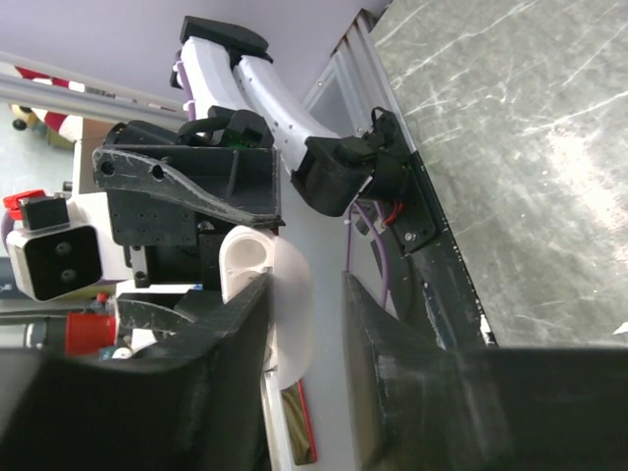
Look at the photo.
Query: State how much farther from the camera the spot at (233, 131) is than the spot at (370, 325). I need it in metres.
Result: ~0.255 meters
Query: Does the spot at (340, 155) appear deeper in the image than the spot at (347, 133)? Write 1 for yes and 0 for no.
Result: 0
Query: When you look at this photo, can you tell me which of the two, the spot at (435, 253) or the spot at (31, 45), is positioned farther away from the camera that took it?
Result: the spot at (31, 45)
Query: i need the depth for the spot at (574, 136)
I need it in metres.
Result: ~0.342 meters
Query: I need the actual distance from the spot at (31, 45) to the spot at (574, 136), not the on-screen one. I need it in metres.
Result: ~0.713 meters
